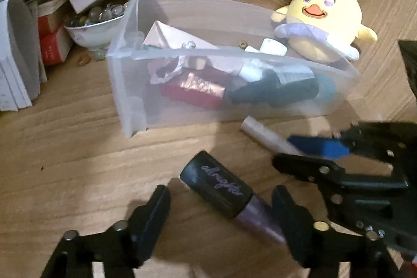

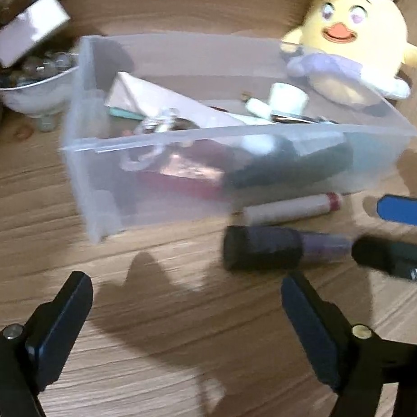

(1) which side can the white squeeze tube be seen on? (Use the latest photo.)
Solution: right
